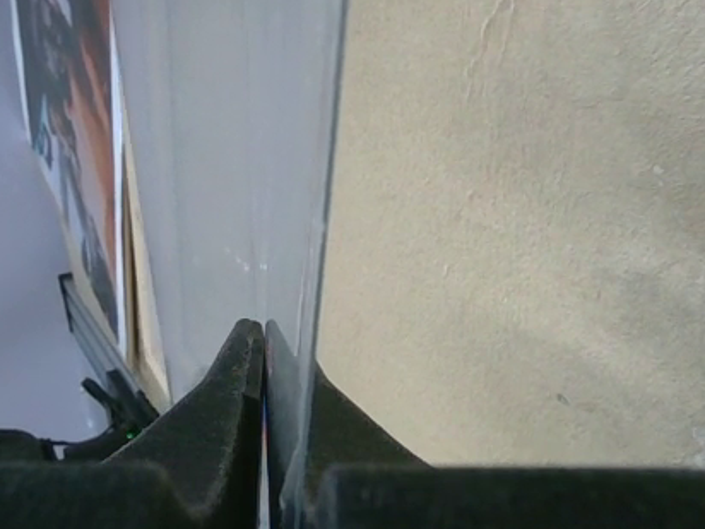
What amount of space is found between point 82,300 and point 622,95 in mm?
660

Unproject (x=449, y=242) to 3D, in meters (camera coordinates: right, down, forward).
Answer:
(0.024, -0.006, 0.196)

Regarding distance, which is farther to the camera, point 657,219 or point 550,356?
point 550,356

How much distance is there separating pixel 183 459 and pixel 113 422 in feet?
1.98

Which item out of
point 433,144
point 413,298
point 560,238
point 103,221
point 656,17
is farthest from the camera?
point 103,221

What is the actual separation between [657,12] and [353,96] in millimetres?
99

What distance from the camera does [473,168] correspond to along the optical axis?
18.1 cm

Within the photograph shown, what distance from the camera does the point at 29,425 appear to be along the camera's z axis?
2.709ft

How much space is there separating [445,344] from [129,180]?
28.8cm

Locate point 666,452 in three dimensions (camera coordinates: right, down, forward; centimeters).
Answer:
(6.2, 3.7, 15.4)

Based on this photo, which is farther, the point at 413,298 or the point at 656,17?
the point at 413,298

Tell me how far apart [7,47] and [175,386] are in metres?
0.41

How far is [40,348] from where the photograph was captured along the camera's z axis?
80.6 centimetres

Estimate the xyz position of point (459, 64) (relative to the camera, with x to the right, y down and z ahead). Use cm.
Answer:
(2.4, -4.6, 17.5)

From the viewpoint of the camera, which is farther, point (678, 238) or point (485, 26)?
point (485, 26)

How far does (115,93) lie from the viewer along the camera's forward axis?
41.0 centimetres

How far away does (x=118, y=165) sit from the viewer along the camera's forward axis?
44.7cm

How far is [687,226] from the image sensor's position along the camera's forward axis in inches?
5.41

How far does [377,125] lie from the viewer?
8.25 inches

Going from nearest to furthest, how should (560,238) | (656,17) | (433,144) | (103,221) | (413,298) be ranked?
(656,17), (560,238), (433,144), (413,298), (103,221)

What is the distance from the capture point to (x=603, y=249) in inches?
6.09

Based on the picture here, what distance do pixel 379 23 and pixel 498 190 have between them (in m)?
0.06

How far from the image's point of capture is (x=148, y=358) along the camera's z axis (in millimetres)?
534
